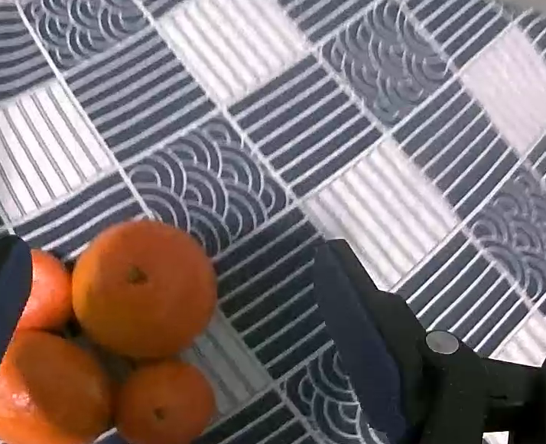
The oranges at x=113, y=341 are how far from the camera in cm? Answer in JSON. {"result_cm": 19.4}
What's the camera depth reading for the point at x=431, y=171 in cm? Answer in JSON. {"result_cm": 28.5}
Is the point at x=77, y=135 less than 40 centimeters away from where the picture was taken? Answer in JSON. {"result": true}
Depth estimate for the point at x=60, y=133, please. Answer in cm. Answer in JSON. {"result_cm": 25.7}
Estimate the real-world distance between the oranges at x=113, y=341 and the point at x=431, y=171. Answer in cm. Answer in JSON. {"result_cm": 20.7}
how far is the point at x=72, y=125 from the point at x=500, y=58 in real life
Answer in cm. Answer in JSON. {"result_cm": 29.8}
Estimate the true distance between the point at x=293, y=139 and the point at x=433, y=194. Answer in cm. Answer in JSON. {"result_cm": 9.5}
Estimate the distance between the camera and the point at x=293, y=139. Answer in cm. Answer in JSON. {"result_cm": 28.2}
